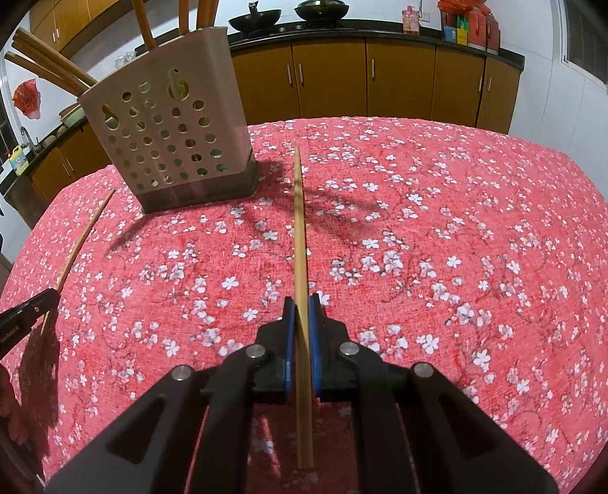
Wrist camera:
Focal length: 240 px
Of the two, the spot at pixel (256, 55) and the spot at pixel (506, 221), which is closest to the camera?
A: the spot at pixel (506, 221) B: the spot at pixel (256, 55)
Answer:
A
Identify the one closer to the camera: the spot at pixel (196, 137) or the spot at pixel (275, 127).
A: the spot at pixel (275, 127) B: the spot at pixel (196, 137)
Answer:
B
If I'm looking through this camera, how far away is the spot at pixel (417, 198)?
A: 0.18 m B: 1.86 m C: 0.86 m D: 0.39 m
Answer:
A
